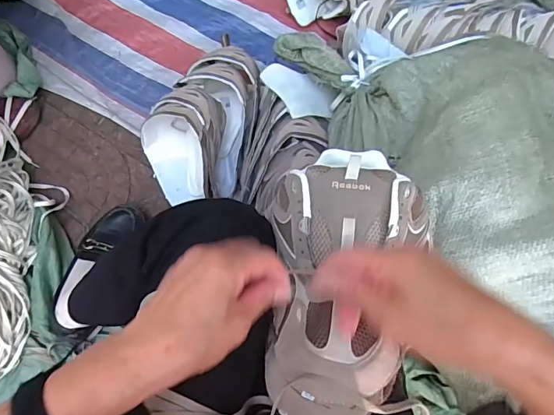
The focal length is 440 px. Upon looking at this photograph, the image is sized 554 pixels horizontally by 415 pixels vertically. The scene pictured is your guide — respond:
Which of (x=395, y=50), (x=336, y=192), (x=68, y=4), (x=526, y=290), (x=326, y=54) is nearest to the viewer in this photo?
(x=336, y=192)

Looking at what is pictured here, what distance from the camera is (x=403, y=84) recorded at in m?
0.625

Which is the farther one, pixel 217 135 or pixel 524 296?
pixel 217 135

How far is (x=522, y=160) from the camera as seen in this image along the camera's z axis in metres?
0.510

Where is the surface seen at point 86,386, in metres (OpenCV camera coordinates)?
(-0.111, 0.104, 0.240)

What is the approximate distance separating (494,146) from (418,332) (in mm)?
324

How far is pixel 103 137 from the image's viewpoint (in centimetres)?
84.2

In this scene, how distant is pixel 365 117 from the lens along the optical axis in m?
0.643

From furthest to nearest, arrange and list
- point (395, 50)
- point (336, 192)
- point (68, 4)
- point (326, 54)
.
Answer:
point (68, 4) → point (395, 50) → point (326, 54) → point (336, 192)

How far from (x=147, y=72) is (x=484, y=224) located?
69.0 centimetres

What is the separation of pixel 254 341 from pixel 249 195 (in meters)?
0.357

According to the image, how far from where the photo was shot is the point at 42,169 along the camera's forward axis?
810mm

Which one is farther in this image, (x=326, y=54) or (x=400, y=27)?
(x=400, y=27)

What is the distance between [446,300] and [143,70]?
79.5 centimetres

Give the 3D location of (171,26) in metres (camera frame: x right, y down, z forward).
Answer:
(-0.224, -0.381, 0.902)

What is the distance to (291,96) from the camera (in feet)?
2.336

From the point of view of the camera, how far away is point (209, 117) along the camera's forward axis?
0.704m

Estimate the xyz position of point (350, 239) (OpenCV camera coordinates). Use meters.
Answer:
(0.063, 0.028, 0.395)

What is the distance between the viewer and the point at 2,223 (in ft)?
2.273

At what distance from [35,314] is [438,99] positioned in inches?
28.07

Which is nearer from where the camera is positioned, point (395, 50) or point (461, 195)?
point (461, 195)

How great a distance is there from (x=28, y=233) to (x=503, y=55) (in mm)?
767

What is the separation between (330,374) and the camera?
13.77 inches
